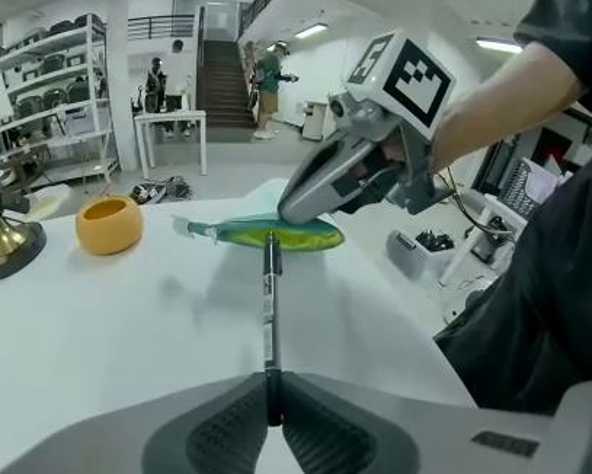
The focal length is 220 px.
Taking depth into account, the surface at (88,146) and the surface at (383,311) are 337.1 centimeters apart.
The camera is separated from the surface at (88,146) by 195.0 centimeters.
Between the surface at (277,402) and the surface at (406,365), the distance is 16.6 centimeters.
